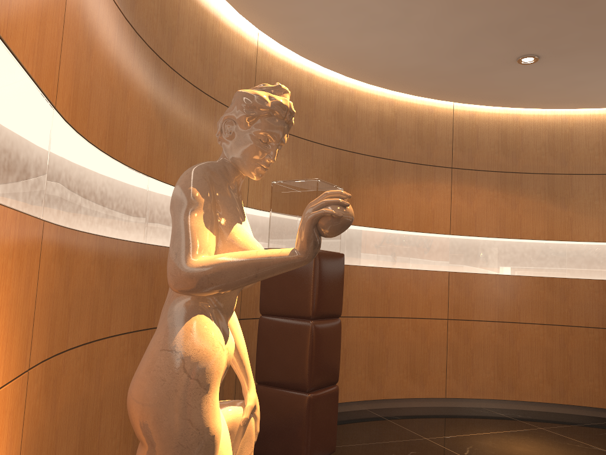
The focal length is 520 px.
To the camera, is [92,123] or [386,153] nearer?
[92,123]

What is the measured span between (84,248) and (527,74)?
4302 millimetres

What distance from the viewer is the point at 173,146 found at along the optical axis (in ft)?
11.3

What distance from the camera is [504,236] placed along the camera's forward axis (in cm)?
583

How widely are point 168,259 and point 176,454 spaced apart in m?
0.43

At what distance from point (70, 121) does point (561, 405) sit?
565 centimetres

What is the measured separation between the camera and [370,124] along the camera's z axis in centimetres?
551

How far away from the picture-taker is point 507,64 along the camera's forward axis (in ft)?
15.5

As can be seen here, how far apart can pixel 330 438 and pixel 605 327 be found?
355cm

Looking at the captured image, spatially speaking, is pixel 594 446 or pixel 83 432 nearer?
pixel 83 432

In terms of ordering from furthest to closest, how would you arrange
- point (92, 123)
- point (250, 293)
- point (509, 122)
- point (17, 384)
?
1. point (509, 122)
2. point (250, 293)
3. point (92, 123)
4. point (17, 384)

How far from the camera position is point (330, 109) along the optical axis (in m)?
5.21

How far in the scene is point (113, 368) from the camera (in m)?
2.81

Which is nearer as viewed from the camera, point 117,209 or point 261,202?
point 117,209

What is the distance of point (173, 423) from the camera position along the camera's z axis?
1.16m

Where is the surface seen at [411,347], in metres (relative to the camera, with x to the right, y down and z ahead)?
(1.15, 1.27, 5.54)

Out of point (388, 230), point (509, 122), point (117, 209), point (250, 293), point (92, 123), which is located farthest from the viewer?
point (509, 122)

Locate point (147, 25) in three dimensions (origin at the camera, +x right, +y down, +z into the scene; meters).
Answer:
(-0.90, -1.17, 3.04)

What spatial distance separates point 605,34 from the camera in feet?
13.5

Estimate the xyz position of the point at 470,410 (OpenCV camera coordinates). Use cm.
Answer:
(176, 193, 552)

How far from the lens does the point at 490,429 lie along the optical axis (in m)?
4.85

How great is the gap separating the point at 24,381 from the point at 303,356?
208cm

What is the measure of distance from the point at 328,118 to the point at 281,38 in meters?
0.99
